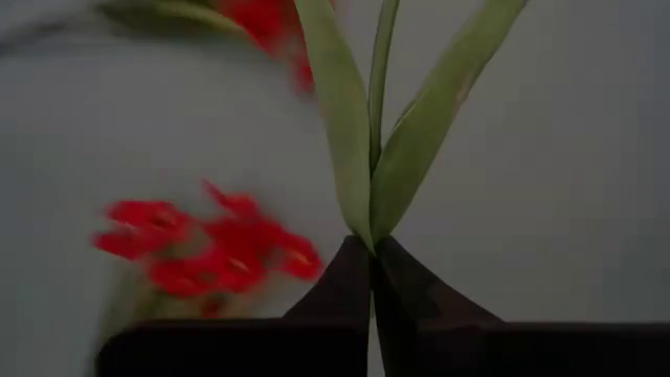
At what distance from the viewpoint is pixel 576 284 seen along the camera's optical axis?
0.592ft

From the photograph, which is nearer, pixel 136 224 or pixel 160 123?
pixel 136 224

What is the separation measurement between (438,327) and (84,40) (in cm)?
37.3

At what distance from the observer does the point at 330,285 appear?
7.1 cm

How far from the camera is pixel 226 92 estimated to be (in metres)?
0.254

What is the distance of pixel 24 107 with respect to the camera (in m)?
0.298

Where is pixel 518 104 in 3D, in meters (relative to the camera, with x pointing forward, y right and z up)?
(0.204, 0.109, 0.052)

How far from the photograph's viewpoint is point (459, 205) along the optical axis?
0.202 m

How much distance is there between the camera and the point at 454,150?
0.208 metres

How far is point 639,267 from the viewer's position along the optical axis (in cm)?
17.5

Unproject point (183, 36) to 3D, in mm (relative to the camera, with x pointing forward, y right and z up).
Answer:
(271, -124, 123)

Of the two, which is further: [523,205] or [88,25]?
[88,25]

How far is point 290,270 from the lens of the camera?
0.695 ft

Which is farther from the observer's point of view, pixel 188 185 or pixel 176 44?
pixel 176 44

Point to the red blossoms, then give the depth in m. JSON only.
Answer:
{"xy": [209, 246], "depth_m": 0.222}

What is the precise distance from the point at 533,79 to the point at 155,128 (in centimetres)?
26.8

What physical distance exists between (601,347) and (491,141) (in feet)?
0.611

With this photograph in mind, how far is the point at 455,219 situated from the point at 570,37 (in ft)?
0.430
